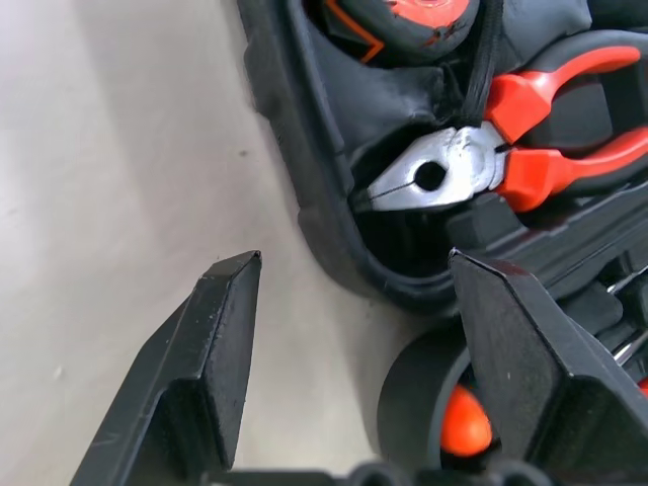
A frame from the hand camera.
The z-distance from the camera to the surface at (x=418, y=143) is 12 cm.
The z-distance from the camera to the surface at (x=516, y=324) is 7 cm.
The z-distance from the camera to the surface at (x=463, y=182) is 12 cm.
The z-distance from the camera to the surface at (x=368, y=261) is 11 cm.
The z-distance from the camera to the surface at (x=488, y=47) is 12 cm.
